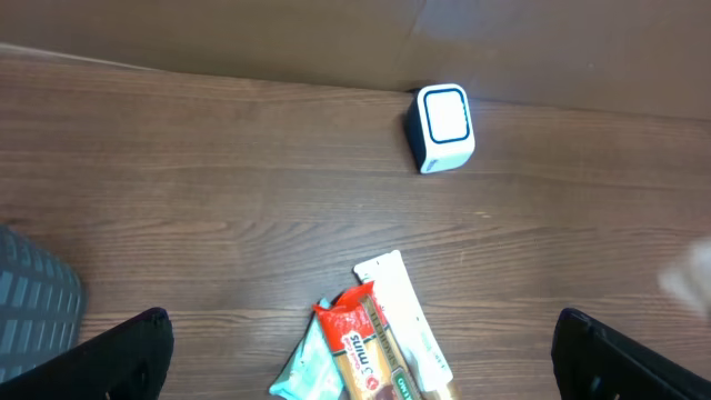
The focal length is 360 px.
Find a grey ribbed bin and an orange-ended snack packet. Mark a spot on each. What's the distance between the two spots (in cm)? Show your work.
Grey ribbed bin: at (40, 285), depth: about 35.3 cm
Orange-ended snack packet: at (369, 359), depth: about 45.1 cm
Difference across the image: about 34.8 cm
Depth difference = 45.1 - 35.3 = 9.8 cm
Total distance = sqrt(difference across the image^2 + depth difference^2) = sqrt(34.8^2 + 9.8^2) = 36.2 cm
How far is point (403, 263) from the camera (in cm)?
55.5
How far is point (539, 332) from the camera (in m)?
0.56
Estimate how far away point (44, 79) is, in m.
0.54
